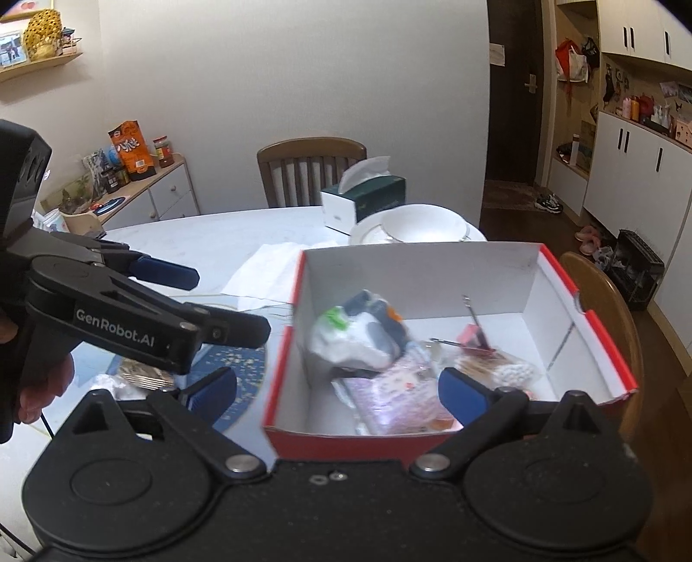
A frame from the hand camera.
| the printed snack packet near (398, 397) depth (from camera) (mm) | 241 |
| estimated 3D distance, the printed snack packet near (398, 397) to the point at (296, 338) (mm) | 98 |
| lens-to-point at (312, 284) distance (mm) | 368 |
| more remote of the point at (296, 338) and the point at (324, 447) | point at (296, 338) |
